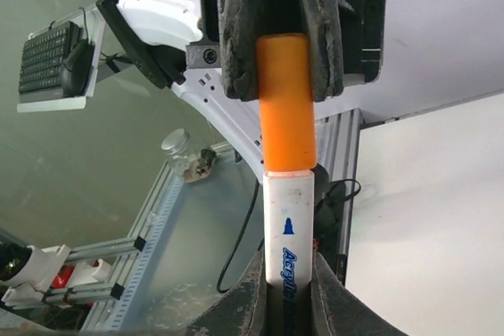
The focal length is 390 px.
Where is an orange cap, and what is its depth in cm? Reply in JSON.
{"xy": [285, 97], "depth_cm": 8.6}
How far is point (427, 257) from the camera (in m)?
0.544
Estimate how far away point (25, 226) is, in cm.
189.0
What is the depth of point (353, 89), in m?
0.798
